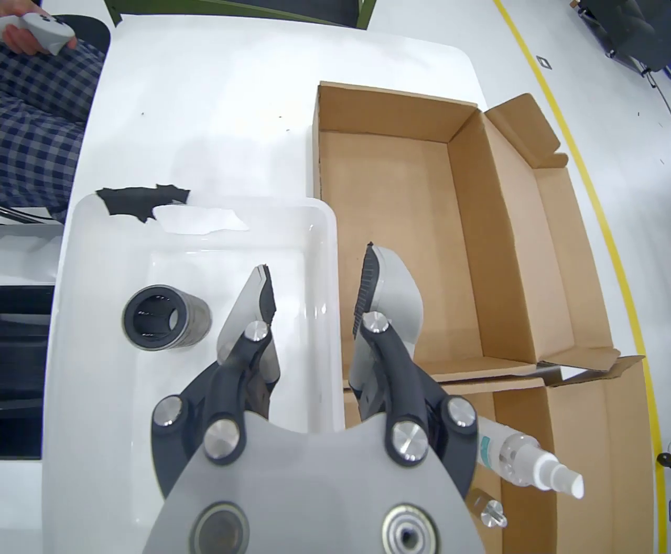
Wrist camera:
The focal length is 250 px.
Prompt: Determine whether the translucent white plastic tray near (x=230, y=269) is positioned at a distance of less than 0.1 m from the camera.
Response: No

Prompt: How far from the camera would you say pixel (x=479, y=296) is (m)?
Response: 0.30 m

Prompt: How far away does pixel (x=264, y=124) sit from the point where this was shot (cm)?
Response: 33 cm

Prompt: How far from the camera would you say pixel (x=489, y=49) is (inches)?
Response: 58 in

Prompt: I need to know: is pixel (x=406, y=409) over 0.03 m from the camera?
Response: Yes

